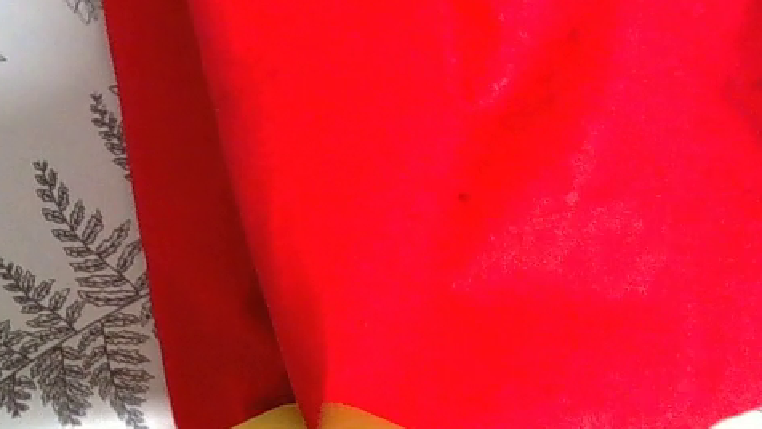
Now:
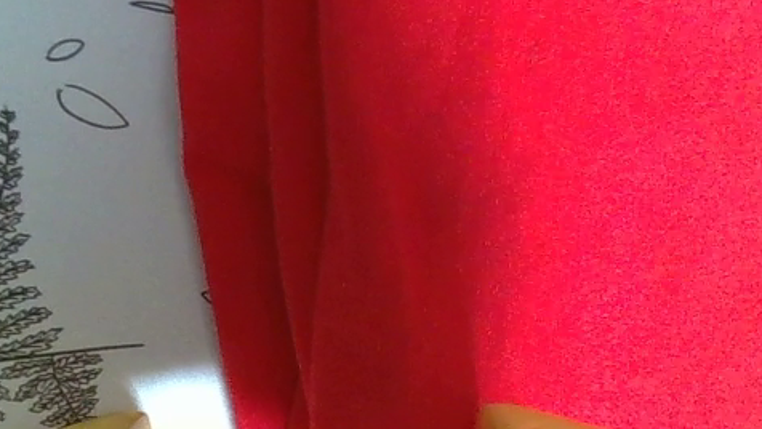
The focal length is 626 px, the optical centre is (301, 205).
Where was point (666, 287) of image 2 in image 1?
out of view
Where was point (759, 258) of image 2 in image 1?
out of view
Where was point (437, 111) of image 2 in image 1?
out of view
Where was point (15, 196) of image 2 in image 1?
out of view
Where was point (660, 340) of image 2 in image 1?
out of view
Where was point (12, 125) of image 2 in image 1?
out of view
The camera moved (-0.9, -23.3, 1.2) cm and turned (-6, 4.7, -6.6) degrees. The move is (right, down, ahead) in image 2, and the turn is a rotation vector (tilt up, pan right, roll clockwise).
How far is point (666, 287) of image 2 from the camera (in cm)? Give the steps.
Match in image 1: out of view, so can't triangulate
Depth ~ 11.3 cm
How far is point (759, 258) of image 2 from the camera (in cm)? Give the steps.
Match in image 1: out of view, so can't triangulate
Depth ~ 11.7 cm
